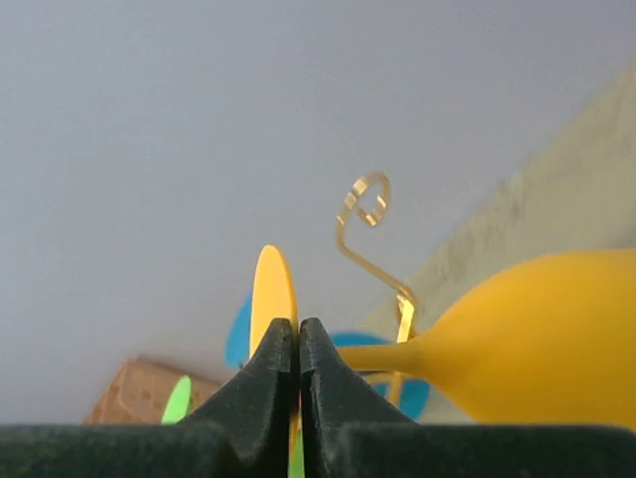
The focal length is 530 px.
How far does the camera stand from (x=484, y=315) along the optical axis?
0.599 feet

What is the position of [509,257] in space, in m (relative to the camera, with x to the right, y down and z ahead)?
(0.219, 0.022, 0.618)

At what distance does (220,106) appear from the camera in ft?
1.925

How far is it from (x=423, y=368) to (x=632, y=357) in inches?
2.60

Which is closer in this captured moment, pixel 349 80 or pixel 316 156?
pixel 349 80

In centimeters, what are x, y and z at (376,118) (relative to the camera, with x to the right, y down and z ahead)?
(6.5, -13.5, 61.3)

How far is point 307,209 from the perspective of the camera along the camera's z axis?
26.99 inches

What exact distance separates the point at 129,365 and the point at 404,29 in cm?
62.5

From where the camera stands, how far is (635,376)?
17.0 cm

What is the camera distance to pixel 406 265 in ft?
2.488

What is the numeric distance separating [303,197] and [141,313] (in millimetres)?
311

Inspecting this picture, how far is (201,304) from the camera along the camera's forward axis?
2.555 ft

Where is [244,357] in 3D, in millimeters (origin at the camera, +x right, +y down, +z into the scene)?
(-58, 94, 415)

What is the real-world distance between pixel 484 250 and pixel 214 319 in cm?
40.3

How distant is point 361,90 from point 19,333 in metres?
0.618

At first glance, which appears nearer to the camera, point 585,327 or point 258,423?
point 258,423

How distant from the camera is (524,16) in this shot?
554 mm

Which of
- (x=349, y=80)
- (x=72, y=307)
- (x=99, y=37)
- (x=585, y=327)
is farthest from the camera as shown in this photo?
(x=72, y=307)

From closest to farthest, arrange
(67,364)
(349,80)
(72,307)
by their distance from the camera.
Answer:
(349,80) → (72,307) → (67,364)

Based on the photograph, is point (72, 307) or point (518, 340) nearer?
point (518, 340)

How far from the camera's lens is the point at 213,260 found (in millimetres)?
726

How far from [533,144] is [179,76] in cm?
41.5

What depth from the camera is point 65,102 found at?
0.569 meters
